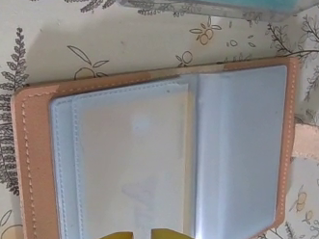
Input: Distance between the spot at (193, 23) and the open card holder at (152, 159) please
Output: 6.4 cm.
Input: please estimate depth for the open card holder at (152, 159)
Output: 16.1 cm.
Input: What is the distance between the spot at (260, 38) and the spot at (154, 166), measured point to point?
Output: 9.3 cm.
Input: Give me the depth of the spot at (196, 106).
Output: 17.3 cm.
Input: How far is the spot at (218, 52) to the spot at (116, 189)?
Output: 8.3 cm.
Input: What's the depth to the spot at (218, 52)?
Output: 18.5 cm.
